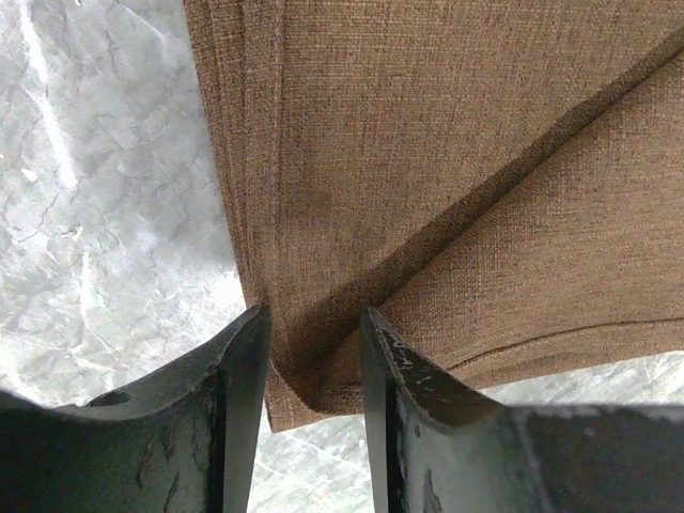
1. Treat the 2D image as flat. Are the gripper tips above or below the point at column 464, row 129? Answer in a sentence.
The gripper tips appear below the point at column 464, row 129 in the 2D image.
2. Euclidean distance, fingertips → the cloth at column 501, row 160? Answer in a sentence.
I estimate 7.7 cm.
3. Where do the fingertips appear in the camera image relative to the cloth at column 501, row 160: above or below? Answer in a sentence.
The fingertips appear below the cloth at column 501, row 160 in the camera image.
